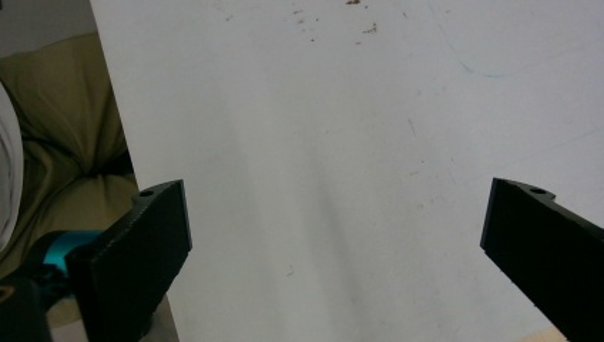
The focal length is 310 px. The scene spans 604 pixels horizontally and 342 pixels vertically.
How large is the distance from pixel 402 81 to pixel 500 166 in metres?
0.11

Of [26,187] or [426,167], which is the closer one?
[426,167]

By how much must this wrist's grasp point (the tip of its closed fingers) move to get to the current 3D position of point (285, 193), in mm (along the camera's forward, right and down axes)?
(145, -22, 12)

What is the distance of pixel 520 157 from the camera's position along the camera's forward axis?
25.3cm

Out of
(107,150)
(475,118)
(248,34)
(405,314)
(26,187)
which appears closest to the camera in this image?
(405,314)

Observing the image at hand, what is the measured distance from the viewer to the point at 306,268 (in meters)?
0.24

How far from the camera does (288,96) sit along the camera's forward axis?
10.73 inches

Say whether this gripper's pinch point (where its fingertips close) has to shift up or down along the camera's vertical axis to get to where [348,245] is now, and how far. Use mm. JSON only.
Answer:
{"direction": "down", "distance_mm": 53}

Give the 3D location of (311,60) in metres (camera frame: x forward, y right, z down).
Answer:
(0.278, 0.009, -0.099)

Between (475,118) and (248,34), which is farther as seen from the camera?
(248,34)

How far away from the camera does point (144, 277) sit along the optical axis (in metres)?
0.07

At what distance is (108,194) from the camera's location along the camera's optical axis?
0.41 m

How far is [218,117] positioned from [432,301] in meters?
0.23

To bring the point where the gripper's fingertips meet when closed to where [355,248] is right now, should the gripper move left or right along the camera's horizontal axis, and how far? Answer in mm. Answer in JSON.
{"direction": "right", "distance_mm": 34}

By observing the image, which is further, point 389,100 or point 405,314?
point 389,100

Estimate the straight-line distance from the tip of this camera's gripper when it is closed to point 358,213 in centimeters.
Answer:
14.6

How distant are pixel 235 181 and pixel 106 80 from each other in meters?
0.31

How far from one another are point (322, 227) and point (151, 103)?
0.616 feet

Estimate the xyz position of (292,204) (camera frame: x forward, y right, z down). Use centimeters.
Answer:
(25.5, -0.7, 2.8)

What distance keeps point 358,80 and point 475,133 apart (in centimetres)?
10.8

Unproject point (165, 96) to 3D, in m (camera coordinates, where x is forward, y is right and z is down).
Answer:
(0.279, -0.122, -0.067)

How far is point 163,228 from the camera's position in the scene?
8.4cm

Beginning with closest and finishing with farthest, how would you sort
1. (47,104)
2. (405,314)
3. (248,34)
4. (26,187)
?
(405,314)
(248,34)
(26,187)
(47,104)

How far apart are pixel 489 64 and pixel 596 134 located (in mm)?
101

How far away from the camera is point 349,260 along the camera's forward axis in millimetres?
245

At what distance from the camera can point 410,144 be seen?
25.9 centimetres

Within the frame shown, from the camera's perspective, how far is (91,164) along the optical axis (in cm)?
46.9
